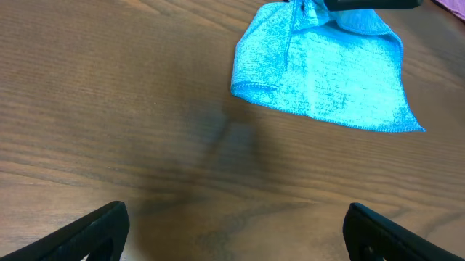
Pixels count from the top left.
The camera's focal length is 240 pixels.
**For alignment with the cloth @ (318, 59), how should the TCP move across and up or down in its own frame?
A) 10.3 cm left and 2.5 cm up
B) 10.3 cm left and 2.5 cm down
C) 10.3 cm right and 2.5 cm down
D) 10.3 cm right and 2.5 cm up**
D)

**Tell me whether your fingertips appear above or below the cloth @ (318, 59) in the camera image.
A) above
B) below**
B)

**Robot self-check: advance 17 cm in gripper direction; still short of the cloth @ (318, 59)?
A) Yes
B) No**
A)

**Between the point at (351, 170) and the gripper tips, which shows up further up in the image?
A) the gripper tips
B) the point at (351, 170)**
B)

